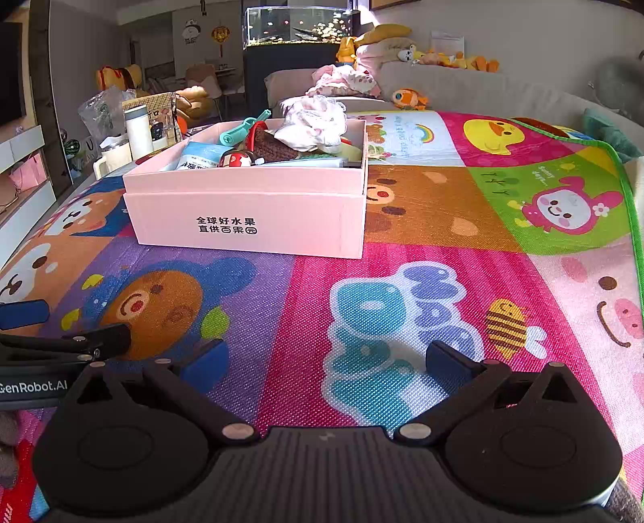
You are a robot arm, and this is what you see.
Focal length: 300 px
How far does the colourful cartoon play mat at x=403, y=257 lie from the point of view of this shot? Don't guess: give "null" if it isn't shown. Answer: 22.2 centimetres.
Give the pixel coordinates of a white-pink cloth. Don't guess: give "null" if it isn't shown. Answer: x=314, y=120
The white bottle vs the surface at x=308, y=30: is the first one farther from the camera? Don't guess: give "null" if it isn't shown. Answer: Nope.
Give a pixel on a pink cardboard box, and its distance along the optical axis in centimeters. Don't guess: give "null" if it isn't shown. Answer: x=250, y=217, 20.8 centimetres
